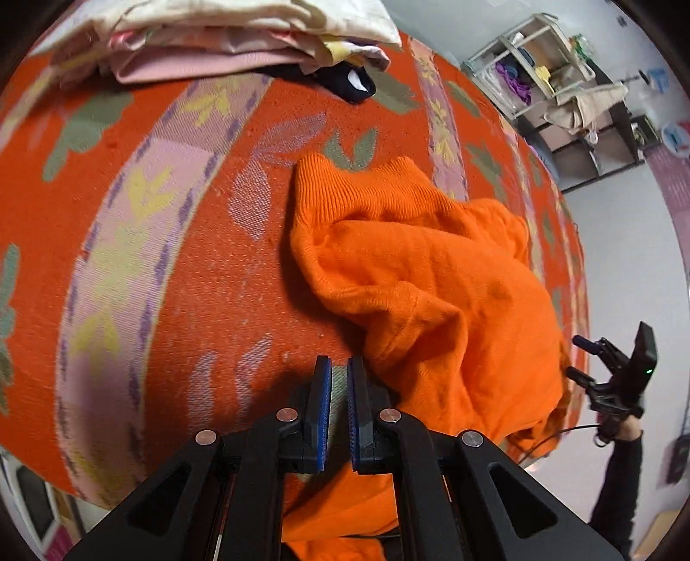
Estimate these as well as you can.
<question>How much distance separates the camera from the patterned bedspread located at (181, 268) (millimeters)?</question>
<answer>about 124 mm</answer>
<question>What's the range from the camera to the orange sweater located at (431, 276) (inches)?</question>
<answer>about 6.1 in</answer>
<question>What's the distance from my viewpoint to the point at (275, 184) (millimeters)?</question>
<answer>about 156 mm</answer>
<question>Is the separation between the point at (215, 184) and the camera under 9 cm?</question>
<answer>no</answer>
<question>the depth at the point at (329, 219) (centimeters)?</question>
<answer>about 15.3 cm</answer>
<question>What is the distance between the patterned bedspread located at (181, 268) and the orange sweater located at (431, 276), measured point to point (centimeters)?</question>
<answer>about 14.4 cm</answer>
